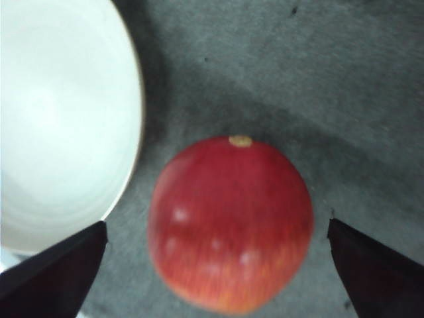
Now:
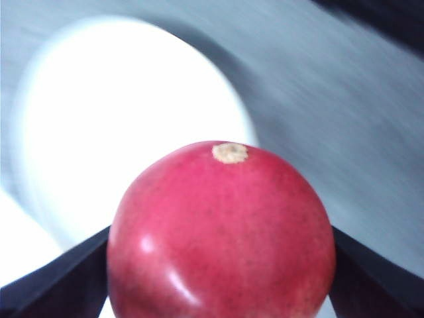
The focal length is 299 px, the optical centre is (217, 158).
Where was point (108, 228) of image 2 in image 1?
moved
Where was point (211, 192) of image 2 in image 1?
moved
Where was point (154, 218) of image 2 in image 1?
moved
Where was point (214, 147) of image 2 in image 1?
moved
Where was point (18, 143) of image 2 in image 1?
out of view
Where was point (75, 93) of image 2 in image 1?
out of view
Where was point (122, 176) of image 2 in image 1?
[16, 126]
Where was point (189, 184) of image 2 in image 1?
moved
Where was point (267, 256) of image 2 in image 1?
moved
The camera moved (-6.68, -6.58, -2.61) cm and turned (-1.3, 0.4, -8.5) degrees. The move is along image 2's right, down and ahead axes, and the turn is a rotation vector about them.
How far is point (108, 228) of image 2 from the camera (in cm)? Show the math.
Same point in image 1: it moved, so can't triangulate
Depth by eye ≈ 11.0 cm
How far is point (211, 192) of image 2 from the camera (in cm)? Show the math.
Same point in image 1: it moved, so can't triangulate
Depth by eye ≈ 7.9 cm
